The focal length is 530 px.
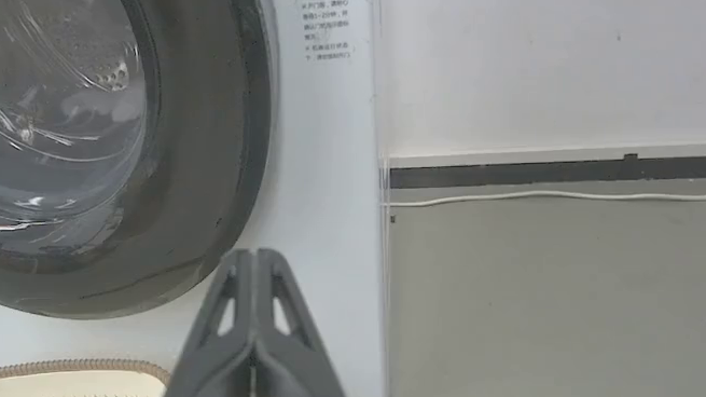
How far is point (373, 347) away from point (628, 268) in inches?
19.49

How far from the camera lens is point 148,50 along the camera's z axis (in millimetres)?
331

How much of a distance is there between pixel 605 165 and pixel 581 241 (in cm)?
16.9

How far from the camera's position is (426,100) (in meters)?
0.963

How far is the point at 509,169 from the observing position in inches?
39.98

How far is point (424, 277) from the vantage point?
851mm

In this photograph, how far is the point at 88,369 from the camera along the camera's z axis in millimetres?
524

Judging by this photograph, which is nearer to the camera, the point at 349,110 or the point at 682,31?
the point at 349,110

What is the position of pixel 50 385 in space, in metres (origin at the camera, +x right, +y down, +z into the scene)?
(-0.338, 0.211, 0.528)

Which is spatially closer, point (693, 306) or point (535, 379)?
point (535, 379)

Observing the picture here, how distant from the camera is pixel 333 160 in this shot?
40.5 cm

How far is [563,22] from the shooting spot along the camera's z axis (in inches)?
34.73

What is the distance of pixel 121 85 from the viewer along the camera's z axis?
0.418 meters

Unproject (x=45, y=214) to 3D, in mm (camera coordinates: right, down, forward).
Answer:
(-286, 13, 451)

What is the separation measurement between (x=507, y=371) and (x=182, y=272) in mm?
460

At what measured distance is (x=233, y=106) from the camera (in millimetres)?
331

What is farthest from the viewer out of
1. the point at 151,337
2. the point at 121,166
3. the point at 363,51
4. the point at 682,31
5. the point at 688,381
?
the point at 682,31

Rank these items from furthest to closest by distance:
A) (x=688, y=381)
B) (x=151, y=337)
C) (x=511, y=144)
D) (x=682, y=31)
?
(x=511, y=144)
(x=682, y=31)
(x=688, y=381)
(x=151, y=337)

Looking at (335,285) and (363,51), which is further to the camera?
(335,285)

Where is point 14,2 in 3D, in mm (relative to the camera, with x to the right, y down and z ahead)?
(-268, -159, 385)

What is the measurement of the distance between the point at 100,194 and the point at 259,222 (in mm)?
144

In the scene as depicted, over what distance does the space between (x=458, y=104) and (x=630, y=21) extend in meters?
0.261

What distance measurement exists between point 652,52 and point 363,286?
2.214 ft
